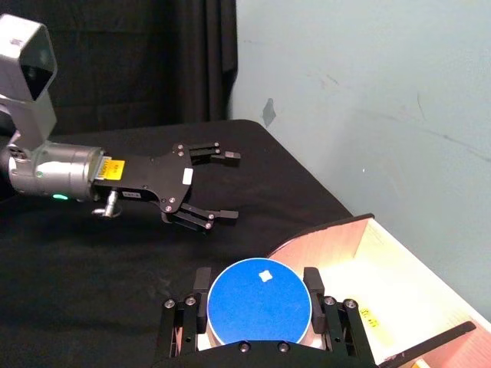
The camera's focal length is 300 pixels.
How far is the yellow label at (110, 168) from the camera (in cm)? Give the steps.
True size: about 2.1 cm
Endpoints: (102, 167), (122, 171)
Size in the image = sqrt((122 - 102)^2 + (171 - 167)^2) = 20 px
Distance from the camera = focal length * true size / size in the image = 300 * 2.1 / 20 = 31.5 cm
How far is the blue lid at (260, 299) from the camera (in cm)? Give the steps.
True size: about 4.7 cm
Endpoints: (207, 301), (309, 299)
Size in the image = sqrt((309 - 207)^2 + (301 - 299)^2) = 102 px
Distance from the camera = focal length * true size / size in the image = 300 * 4.7 / 102 = 13.8 cm
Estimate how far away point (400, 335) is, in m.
0.240
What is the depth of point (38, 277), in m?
0.366
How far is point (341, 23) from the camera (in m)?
0.464
